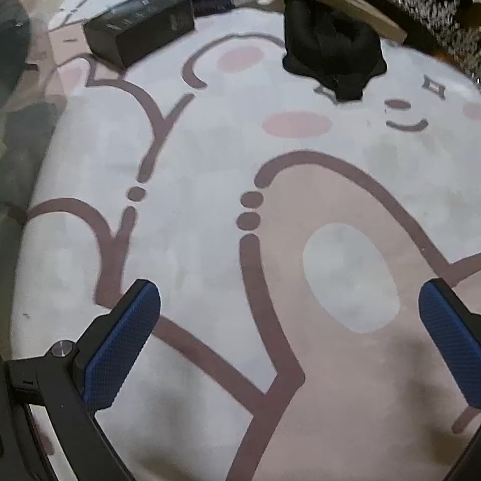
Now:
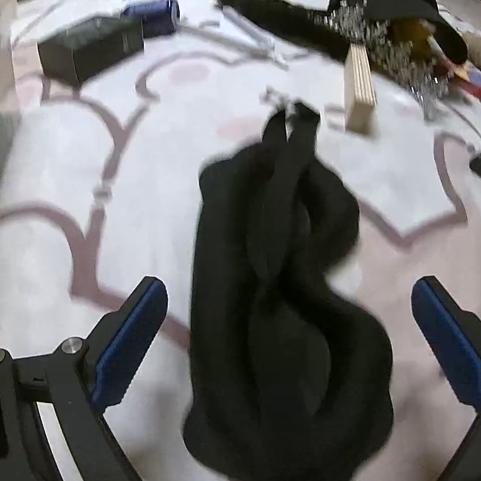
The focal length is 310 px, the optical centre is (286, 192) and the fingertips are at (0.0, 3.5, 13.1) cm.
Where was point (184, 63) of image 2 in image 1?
[237, 45]
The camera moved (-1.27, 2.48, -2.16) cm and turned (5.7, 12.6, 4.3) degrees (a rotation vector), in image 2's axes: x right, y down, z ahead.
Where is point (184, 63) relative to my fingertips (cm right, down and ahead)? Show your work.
In image 1: (237, 45)
Lens distortion: too large to triangulate
Estimated depth ≈ 30.0 cm
Right of the camera ≈ -10.9 cm
Down from the camera ≈ -13.8 cm
From the fingertips = (right, down, depth) − fingertips = (-10.9, -13.8, 30.0) − (0.0, 3.5, 13.1) = (-10.9, -17.3, 16.9) cm
Between the fingers? no
